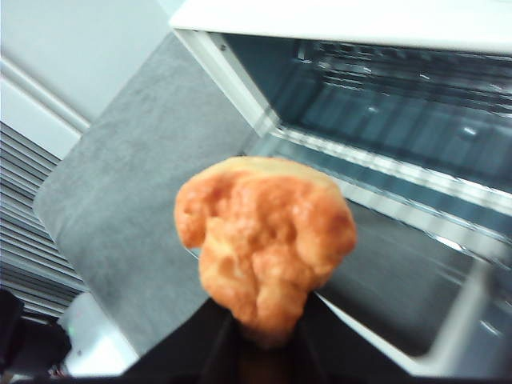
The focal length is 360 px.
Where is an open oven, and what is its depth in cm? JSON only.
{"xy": [336, 16], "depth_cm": 20.7}
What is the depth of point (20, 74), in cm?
116.9
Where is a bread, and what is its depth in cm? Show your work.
Location: (268, 235)
Edges: (187, 181), (324, 283)
Span in the image = √((324 − 187)² + (283 − 181)²) = 171 px
True span ≈ 4.2 cm
Depth = focal length × true span ÷ span in the image = 360 × 4.2 ÷ 171 = 8.8 cm
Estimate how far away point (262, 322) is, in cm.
8.1
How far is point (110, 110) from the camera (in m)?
0.76
